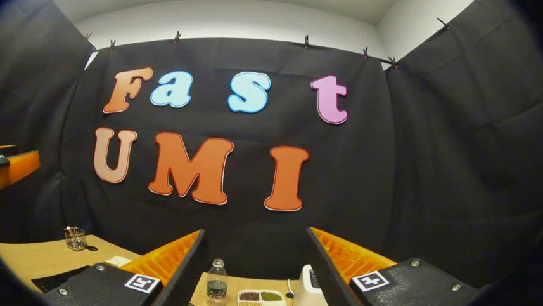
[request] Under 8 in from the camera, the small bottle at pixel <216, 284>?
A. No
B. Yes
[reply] A.
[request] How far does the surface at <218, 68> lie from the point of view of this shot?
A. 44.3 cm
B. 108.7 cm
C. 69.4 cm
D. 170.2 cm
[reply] C.
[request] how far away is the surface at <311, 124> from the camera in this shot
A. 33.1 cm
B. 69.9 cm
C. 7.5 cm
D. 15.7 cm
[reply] B.
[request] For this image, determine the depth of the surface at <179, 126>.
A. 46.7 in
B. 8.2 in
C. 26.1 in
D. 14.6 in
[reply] C.
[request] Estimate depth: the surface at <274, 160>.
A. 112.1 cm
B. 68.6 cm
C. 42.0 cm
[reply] B.
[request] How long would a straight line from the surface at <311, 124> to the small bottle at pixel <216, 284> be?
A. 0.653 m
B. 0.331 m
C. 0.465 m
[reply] A.
